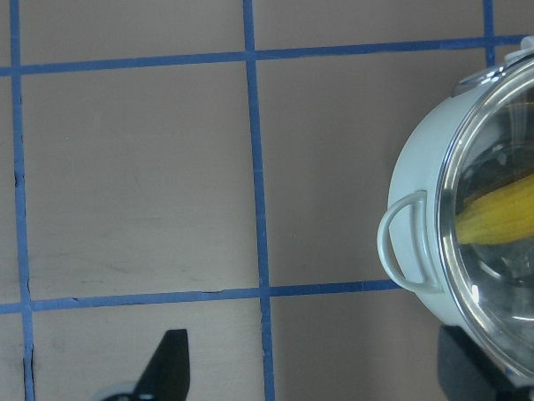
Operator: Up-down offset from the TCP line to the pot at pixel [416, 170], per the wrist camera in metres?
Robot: 0.056 up
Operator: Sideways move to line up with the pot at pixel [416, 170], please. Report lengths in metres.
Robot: 0.094 to the right
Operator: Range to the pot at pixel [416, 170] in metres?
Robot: 0.313
